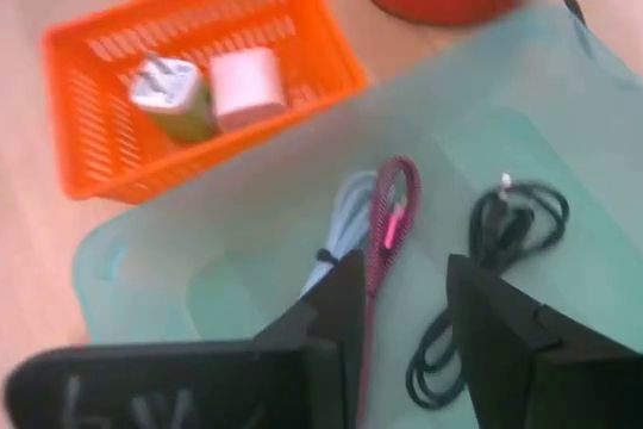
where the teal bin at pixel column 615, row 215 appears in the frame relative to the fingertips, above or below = above
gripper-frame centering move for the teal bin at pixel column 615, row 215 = right: 5.2 inches; down: 1.0 inches
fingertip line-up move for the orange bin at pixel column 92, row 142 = left: 6.5 inches; up: 0.7 inches
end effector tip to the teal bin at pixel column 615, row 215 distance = 7.1 inches
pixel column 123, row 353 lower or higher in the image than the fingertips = lower
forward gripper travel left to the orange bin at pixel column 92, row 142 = 4.5 inches
